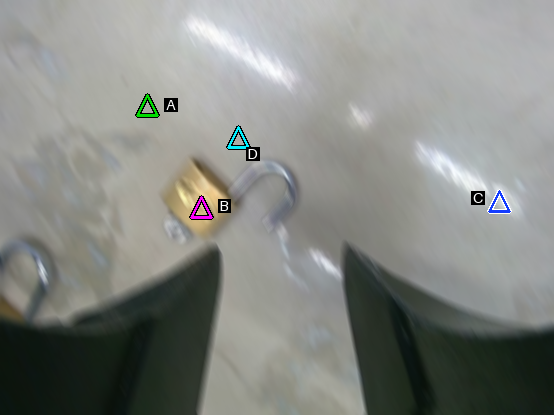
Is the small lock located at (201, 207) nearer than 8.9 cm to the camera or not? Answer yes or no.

no

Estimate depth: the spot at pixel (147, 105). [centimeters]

~20.4 cm

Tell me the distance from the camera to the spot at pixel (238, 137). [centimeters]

~19.3 cm

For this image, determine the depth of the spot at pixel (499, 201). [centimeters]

~16.4 cm

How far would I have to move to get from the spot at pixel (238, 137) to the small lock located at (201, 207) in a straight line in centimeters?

~4.5 cm

